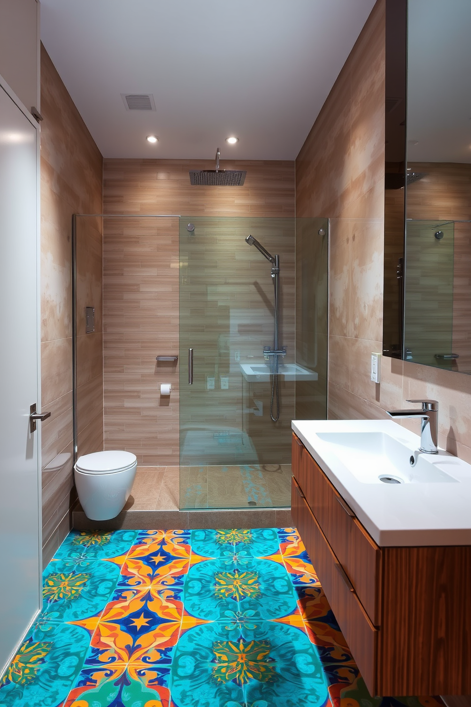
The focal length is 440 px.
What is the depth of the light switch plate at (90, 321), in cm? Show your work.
Edges: (90, 306), (90, 333)
Physical span ~ 20.3 cm
Span in pixels = 333 - 306 = 27 px
Distance from the camera = focal length * physical span / span in pixels = 440 * 20.3 / 27 = 330.8 cm
